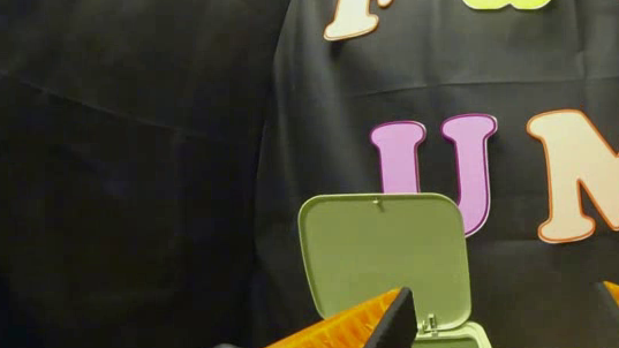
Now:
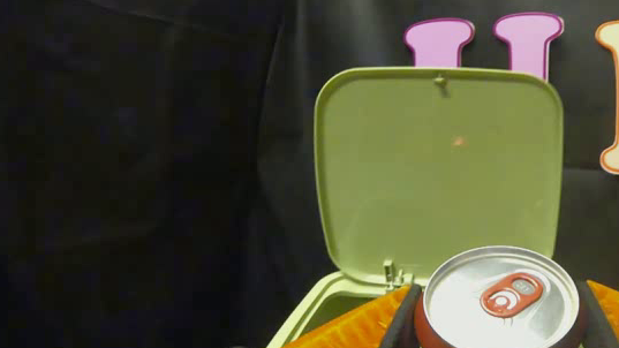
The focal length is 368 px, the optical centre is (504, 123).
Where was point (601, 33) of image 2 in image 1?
[531, 126]
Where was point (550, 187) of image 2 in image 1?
[463, 269]
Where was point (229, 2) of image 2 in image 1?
[219, 108]
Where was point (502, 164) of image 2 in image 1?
[426, 255]
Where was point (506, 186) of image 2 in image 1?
[432, 270]
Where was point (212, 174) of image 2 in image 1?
[219, 253]
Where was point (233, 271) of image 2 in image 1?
[242, 333]
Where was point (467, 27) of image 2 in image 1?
[420, 128]
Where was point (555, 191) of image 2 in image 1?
[467, 272]
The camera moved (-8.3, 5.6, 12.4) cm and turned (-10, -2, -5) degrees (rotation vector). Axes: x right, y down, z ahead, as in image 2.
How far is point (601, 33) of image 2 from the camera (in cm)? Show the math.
Same point in image 1: (531, 126)
Lens distortion: too large to triangulate
Depth by eye ≈ 61.2 cm
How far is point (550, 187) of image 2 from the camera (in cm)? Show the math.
Same point in image 1: (463, 269)
Lens distortion: too large to triangulate
Depth by eye ≈ 29.1 cm
